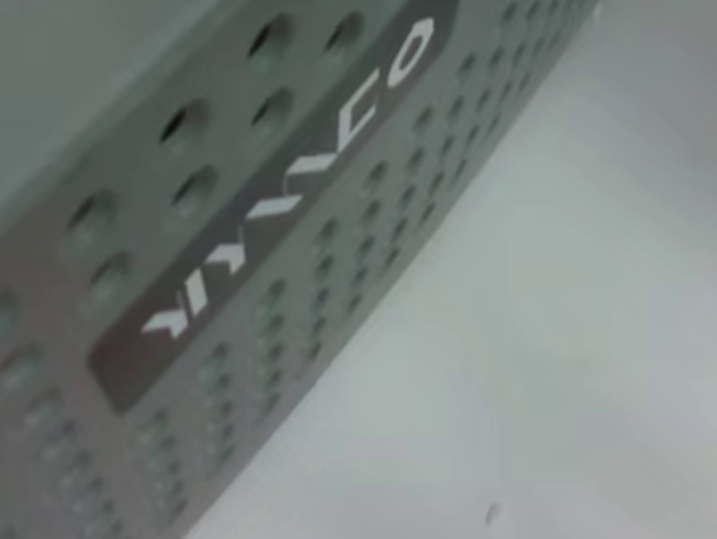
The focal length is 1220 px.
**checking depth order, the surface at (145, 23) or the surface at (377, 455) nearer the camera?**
The surface at (145, 23) is the nearer one.

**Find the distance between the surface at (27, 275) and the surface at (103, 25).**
Approximately 2.8 centimeters.

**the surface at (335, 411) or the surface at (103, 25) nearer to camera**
The closer one is the surface at (103, 25).

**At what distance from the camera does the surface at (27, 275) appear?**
Depth: 8.6 centimeters.

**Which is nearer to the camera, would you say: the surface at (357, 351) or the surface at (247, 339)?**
The surface at (247, 339), it seems.

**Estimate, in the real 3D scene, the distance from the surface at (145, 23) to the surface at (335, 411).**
It's about 16.1 centimeters.

